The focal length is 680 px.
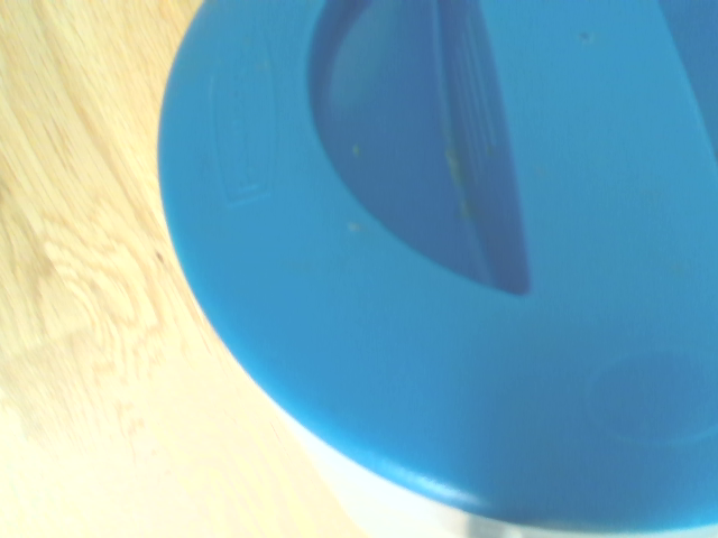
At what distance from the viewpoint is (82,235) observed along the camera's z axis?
327 mm

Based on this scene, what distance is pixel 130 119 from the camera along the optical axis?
31.2 centimetres

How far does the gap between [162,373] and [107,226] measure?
7.9 cm

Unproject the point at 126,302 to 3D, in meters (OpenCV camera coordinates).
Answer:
(-0.115, 0.019, 0.337)

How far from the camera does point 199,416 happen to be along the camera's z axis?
35.5 centimetres

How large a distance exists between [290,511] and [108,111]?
0.228 m

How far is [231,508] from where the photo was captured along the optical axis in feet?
1.218

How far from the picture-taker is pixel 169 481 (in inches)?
14.30

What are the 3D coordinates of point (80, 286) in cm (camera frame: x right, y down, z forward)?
(-13.7, 1.2, 33.4)

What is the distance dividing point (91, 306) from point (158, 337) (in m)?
0.036

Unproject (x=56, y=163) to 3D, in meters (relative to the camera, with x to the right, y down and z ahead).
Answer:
(-0.140, -0.046, 0.316)

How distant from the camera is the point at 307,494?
37.3 centimetres

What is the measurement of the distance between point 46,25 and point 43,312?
0.440 ft

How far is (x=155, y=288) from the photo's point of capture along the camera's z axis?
0.336 meters

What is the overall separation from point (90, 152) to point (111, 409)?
13.1 centimetres

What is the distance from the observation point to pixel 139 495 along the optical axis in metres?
0.364

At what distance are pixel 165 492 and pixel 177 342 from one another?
0.086 meters

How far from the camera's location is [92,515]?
1.201ft
